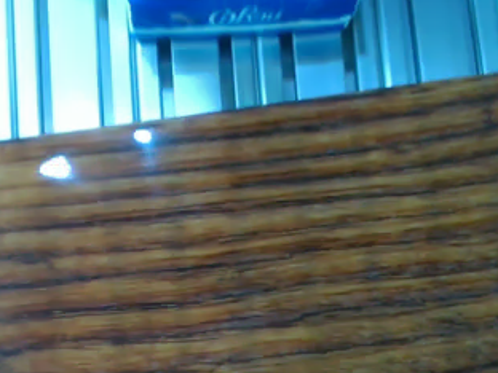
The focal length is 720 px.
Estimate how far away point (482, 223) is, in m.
0.45
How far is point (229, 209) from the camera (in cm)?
45.1
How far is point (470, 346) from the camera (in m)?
0.43
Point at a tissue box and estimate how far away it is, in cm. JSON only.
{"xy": [184, 5], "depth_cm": 43.2}
